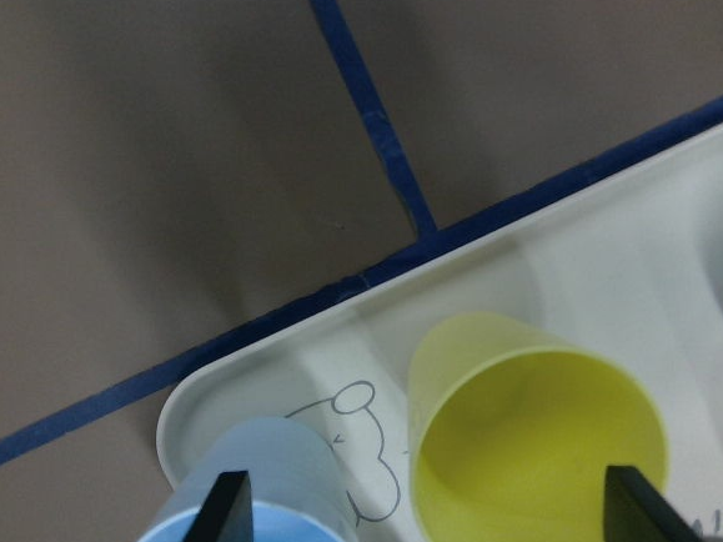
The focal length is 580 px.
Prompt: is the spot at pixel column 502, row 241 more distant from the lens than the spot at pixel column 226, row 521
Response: yep

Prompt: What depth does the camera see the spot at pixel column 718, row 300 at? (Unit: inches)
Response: 9.5 inches

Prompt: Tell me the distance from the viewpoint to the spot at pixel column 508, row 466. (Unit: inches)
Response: 8.4 inches

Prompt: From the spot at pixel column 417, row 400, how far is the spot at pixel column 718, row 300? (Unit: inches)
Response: 5.6 inches

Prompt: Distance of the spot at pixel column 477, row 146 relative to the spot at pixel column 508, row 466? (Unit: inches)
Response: 4.9 inches

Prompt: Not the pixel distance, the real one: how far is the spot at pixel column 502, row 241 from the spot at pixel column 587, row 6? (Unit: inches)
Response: 3.9 inches

